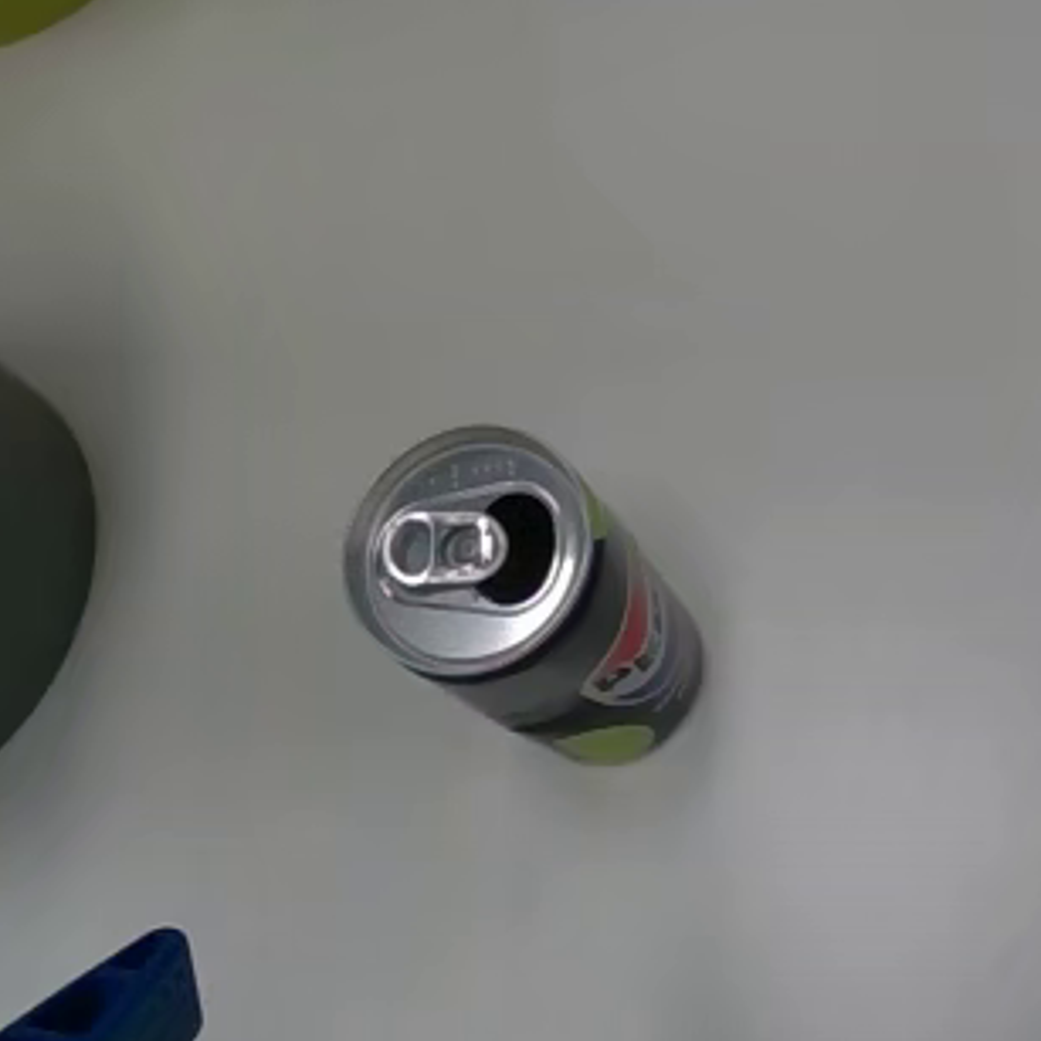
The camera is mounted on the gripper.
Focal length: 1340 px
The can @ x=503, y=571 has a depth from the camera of 26.2 cm.
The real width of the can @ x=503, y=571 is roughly 4.7 cm.
